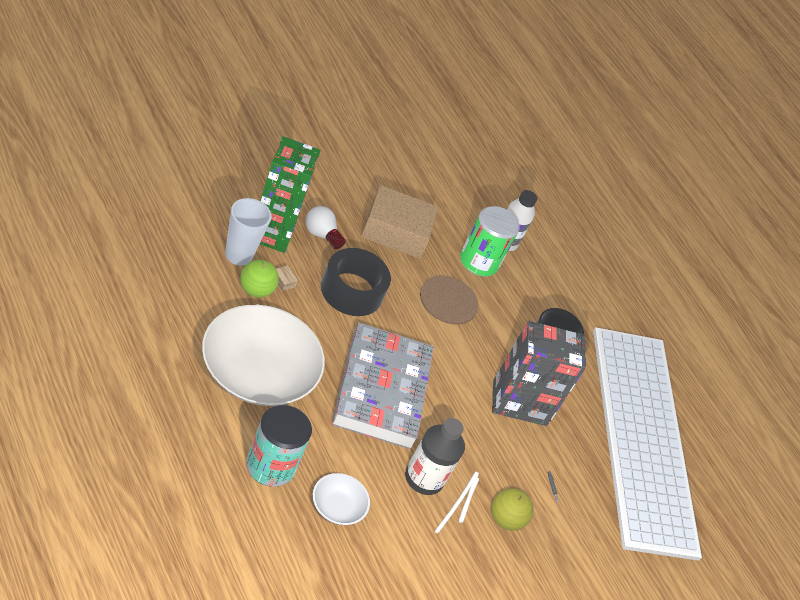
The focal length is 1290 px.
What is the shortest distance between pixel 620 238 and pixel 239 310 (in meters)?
0.809

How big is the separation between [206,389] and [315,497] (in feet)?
0.799

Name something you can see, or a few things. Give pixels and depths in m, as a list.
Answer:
- bottle (436, 457): 1.874 m
- box (538, 373): 2.000 m

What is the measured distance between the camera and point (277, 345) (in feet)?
6.678

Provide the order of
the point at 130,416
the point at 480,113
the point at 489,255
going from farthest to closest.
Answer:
the point at 480,113, the point at 489,255, the point at 130,416

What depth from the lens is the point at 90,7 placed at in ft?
7.964

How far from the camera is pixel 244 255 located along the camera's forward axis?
2106 millimetres

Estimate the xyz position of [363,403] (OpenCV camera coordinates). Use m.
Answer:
(-0.056, 0.159, 1.983)

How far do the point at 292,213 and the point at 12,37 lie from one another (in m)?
0.651

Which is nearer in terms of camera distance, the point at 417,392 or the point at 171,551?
the point at 171,551

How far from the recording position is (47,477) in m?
1.781

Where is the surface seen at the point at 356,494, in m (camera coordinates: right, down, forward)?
(-0.064, 0.286, 1.897)

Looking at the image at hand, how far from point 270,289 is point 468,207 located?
482mm

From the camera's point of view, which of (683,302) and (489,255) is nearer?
(489,255)

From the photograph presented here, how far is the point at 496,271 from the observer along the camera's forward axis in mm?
2282

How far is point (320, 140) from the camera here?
93.65 inches

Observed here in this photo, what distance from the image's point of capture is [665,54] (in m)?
2.892

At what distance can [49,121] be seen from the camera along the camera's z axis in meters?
2.210
